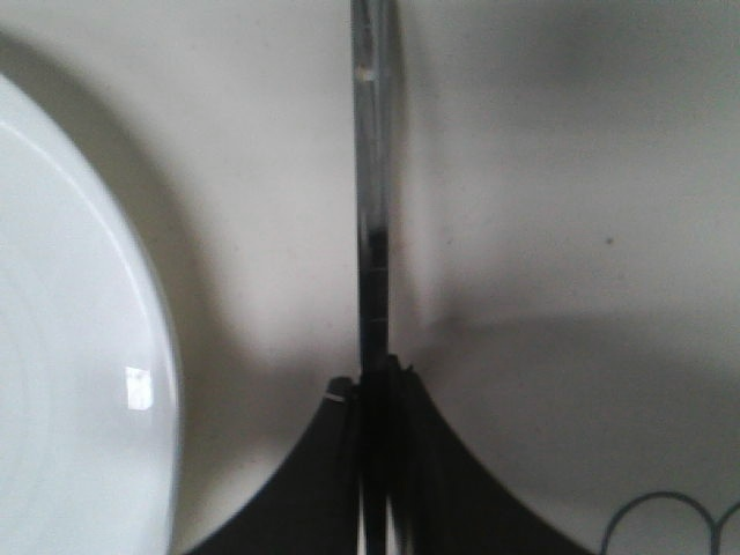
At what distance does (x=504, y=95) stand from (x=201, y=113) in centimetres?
7.0

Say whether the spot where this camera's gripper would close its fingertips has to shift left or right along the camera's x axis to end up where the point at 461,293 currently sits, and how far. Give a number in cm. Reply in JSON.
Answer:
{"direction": "right", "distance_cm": 1.9}

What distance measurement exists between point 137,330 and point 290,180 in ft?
0.159

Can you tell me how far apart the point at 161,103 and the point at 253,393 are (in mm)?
72

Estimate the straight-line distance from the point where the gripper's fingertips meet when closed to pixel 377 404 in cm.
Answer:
1.6

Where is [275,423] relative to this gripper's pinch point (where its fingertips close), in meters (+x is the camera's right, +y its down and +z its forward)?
(-0.025, 0.006, 0.020)

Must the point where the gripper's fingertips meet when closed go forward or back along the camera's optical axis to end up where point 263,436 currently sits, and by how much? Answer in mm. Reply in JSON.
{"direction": "forward", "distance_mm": 20}

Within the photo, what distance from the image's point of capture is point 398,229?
0.131m

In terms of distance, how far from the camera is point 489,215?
129 millimetres

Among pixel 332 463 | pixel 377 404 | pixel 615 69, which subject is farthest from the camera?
pixel 615 69

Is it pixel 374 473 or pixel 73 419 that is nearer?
pixel 374 473

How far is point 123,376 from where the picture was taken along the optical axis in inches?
5.16

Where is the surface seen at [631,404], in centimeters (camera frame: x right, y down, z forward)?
(5.9, 3.1, 12.7)

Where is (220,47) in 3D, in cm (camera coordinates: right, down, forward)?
(-3.4, -5.1, 13.4)

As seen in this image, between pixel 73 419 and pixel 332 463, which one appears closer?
pixel 332 463

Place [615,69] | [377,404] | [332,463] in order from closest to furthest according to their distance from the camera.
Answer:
[332,463], [377,404], [615,69]

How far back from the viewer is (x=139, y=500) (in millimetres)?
127

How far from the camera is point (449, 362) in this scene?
0.432 ft

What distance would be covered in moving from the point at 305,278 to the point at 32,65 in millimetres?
84

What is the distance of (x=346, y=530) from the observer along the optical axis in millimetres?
66

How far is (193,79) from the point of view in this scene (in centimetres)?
13.5

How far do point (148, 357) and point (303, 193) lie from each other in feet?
0.167

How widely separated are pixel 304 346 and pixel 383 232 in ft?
0.108

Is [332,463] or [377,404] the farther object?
[377,404]

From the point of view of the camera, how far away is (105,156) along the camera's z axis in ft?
0.452

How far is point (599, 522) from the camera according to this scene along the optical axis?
0.129 meters

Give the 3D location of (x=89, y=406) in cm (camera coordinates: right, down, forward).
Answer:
(-6.5, 3.4, 13.5)
